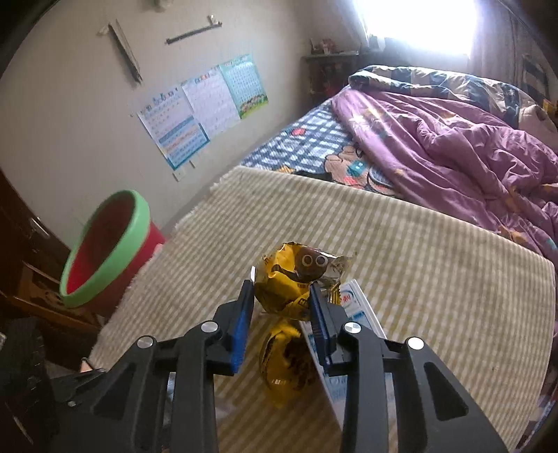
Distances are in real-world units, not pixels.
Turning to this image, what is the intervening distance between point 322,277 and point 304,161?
0.815m

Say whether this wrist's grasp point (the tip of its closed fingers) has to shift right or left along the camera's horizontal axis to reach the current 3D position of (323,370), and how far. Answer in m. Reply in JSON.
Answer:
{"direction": "right", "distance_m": 0.026}

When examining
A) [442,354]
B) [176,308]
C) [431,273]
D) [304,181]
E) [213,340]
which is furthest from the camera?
[304,181]

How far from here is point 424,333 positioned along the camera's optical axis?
135mm

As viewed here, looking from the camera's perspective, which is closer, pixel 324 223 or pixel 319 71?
pixel 324 223

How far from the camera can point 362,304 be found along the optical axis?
5.32 inches

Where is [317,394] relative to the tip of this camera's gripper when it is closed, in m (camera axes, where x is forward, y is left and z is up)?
(0.004, -0.029, -0.089)

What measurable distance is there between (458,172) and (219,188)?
0.779m

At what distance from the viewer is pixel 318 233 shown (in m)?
0.226

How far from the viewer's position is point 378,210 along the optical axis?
0.728 feet

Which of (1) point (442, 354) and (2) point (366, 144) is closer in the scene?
(1) point (442, 354)

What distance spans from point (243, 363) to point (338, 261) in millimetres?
121

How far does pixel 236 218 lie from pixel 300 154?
2.413ft

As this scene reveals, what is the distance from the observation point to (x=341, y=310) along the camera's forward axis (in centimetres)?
9.0

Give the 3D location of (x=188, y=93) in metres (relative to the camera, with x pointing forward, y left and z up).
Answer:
(1.234, 0.676, 1.062)

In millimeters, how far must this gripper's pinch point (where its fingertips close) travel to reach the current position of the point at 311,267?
26

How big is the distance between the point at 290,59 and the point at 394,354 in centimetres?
263.0

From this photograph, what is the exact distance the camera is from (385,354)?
6.4 cm

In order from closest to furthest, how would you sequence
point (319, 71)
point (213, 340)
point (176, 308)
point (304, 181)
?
point (213, 340), point (176, 308), point (304, 181), point (319, 71)

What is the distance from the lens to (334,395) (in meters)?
0.103

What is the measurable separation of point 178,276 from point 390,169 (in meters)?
0.753

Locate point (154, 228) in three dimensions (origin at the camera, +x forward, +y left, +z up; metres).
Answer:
(0.335, 0.221, 0.013)

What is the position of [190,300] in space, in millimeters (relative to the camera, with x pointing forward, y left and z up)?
(217, 99, -73)

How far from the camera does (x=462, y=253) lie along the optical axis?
6.27 inches

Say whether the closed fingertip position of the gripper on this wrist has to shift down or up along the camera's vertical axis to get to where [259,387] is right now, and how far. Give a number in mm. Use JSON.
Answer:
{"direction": "down", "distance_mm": 91}

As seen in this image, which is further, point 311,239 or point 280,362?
point 311,239

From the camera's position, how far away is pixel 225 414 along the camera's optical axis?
135mm
